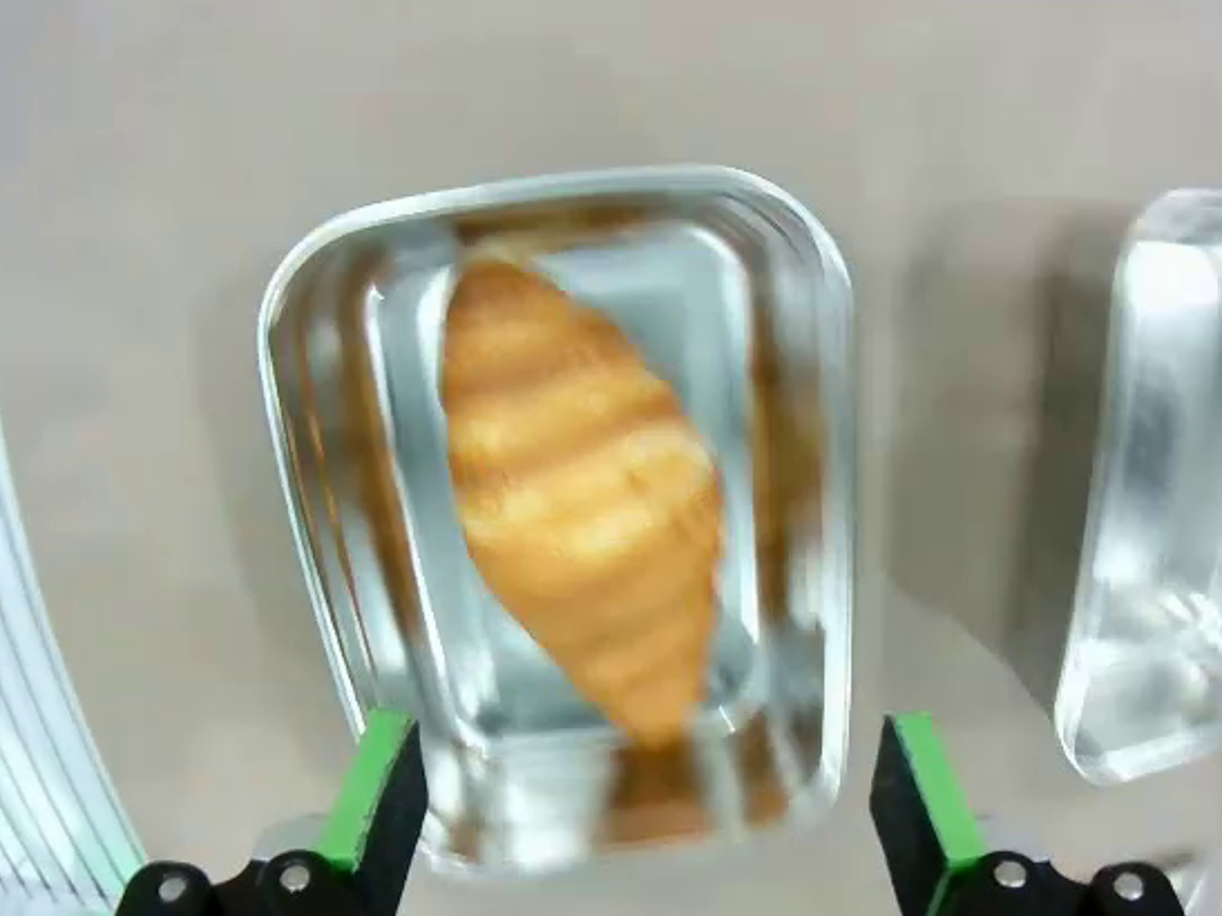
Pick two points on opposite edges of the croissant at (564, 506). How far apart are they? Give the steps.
Actual size ≈ 6.6 cm
Edges: (459, 516), (719, 493)
Size in pixels = √((719 − 459)² + (516 − 493)²) = 261 px
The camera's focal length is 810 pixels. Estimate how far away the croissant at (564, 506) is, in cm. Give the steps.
Depth = focal length × actual size ÷ size in pixels = 810 × 6.6 ÷ 261 = 20.5 cm
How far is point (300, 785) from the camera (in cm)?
26.7
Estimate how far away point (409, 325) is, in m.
0.213
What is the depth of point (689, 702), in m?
0.234
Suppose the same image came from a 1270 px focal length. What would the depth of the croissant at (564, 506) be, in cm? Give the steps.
Depth = focal length × actual size ÷ size in pixels = 1270 × 6.6 ÷ 261 = 32.1 cm
